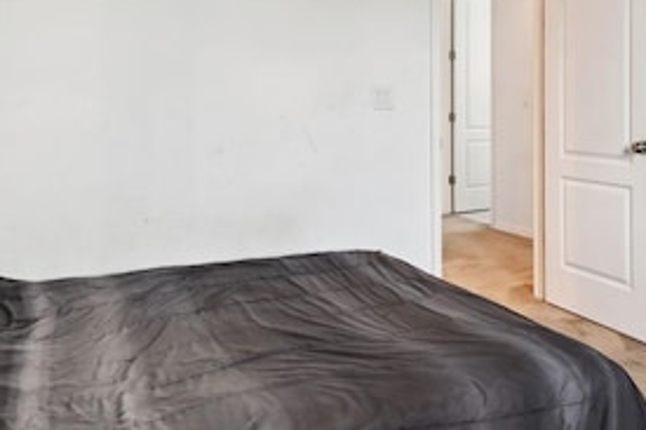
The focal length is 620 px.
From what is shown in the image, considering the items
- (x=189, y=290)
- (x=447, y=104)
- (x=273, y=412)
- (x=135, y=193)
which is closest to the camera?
(x=273, y=412)

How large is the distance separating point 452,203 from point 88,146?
14.4ft

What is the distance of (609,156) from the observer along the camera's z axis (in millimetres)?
2990

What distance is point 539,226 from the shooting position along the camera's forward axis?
3609 millimetres

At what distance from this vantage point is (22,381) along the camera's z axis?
1.49 m

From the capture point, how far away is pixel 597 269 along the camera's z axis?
10.4 feet

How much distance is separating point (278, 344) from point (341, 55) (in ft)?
5.25

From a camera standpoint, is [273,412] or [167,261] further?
[167,261]

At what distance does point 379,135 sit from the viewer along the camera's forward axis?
3006 mm

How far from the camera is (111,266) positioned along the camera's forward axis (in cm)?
258

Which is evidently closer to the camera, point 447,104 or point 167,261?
point 167,261

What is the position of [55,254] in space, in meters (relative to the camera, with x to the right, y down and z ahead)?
(-1.01, 0.13, 2.48)

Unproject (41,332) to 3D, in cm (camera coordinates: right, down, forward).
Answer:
(-77, 30, 182)

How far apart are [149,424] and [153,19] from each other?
1705mm

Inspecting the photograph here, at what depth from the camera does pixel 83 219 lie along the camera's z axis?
2500 millimetres

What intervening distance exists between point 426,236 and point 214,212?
3.61 feet

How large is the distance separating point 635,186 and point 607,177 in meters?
0.17

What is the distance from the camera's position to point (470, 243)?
16.7ft

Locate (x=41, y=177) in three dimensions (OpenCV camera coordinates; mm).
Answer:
(-1060, -163, 2416)

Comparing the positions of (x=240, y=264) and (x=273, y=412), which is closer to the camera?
(x=273, y=412)

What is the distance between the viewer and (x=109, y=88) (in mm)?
2456

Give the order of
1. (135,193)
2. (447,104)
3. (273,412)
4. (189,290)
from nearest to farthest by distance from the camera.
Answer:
(273,412), (189,290), (135,193), (447,104)

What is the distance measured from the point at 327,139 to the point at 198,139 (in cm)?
61
